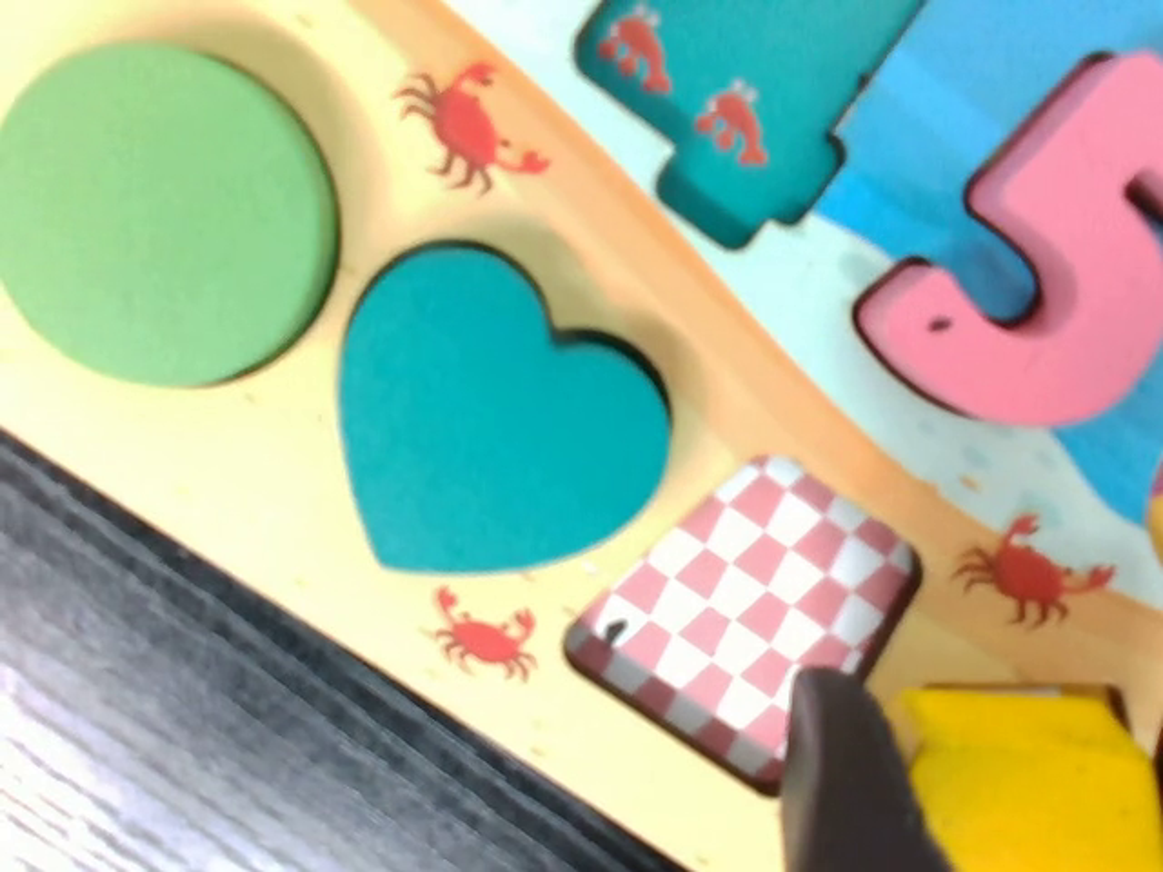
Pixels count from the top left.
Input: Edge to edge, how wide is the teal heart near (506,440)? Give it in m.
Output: 0.034 m
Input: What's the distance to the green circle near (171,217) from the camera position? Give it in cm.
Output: 10.2 cm
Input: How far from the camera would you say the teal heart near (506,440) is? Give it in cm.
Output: 11.5 cm
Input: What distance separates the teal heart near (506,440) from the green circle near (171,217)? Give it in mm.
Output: 39 mm
